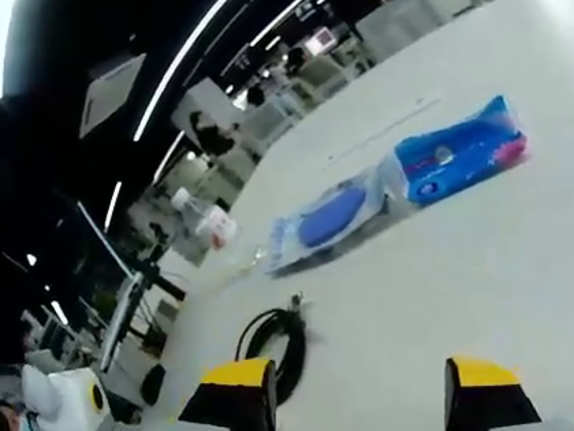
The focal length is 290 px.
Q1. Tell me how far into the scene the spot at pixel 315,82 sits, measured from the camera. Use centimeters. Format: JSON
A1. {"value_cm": 276.2}

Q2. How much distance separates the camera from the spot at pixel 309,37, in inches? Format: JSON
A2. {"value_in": 119.8}

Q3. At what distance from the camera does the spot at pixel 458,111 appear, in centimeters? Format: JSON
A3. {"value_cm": 30.9}

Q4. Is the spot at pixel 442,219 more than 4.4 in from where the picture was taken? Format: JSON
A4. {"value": true}

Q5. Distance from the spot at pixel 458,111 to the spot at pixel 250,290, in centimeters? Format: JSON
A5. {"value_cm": 39.3}

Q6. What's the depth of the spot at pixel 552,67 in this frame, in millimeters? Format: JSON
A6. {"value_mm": 205}

